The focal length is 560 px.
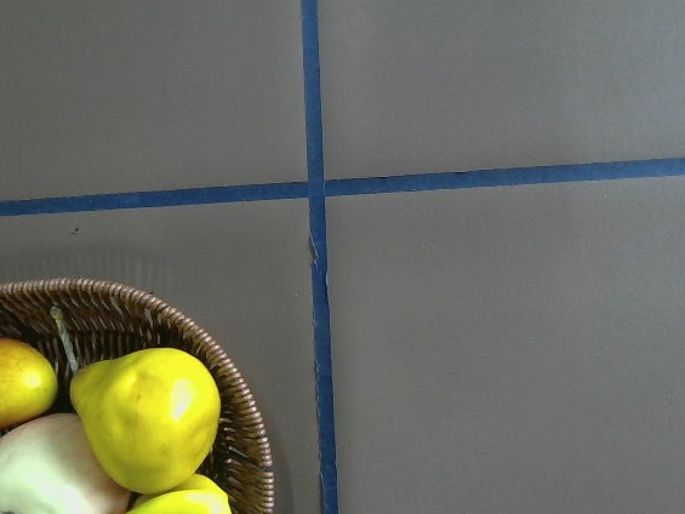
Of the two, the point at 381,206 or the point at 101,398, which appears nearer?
the point at 101,398

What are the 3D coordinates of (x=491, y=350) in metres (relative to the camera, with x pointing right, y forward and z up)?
(0.090, 0.336, -0.057)

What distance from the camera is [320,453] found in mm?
346

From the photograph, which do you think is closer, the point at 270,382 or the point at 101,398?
the point at 101,398

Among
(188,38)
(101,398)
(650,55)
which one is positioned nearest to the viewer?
(101,398)

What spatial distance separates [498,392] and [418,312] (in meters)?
0.068

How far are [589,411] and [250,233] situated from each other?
0.232 metres

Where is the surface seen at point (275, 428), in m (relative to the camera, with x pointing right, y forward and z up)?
(-0.042, 0.349, -0.107)

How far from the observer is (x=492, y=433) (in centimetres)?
33.5

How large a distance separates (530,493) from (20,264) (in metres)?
0.353

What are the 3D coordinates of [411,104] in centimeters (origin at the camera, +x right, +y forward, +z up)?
(4.2, 34.1, 9.2)

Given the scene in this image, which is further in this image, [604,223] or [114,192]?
[114,192]

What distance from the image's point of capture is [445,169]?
1.110ft

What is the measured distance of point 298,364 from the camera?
348 mm

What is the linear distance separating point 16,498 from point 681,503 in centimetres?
36.7

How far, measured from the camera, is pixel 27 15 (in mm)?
372

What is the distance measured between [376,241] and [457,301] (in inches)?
2.41

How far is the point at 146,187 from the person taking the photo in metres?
0.361

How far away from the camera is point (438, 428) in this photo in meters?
0.339

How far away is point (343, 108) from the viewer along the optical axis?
346mm

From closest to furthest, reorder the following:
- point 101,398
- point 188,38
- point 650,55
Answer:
point 101,398 → point 650,55 → point 188,38

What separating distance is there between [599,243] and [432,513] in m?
0.191

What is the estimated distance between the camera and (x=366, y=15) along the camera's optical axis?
0.345 meters
